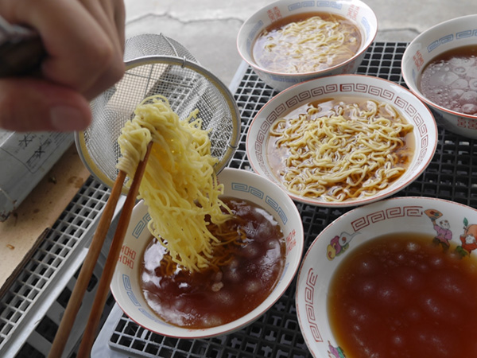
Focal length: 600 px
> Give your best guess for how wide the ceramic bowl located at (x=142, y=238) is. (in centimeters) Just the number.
19.1
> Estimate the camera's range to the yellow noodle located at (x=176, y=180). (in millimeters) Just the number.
569
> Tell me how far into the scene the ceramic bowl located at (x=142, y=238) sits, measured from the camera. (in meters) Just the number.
0.606
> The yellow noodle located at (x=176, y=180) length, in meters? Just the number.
0.167
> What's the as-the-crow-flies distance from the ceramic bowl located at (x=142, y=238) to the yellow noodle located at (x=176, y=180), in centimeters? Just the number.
7.9
